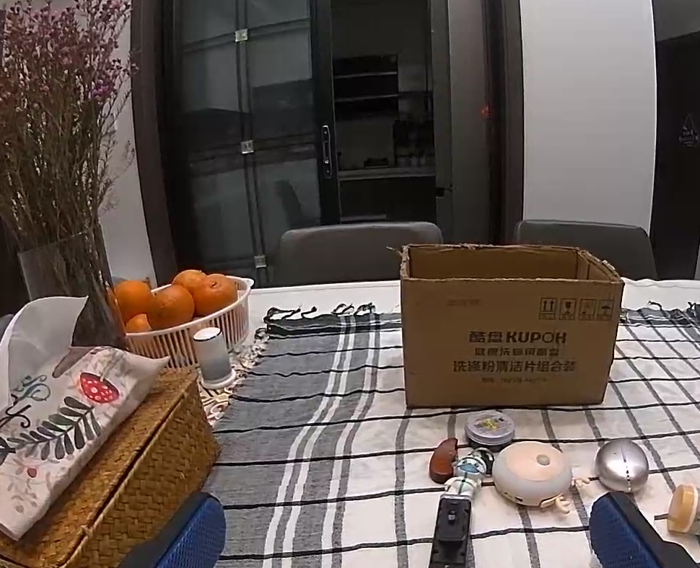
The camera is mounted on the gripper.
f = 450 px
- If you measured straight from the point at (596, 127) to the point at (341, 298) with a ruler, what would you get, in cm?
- Looks like 134.6 centimeters.
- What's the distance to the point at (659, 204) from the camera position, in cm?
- About 306.2 centimeters from the camera.
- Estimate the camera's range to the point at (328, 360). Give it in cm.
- That's 60.3 centimeters.
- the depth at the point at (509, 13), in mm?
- The depth is 1407 millimeters.
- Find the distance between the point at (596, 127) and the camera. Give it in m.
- The camera is 1.497 meters from the point at (596, 127).
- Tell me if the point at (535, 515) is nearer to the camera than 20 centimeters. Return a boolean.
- false
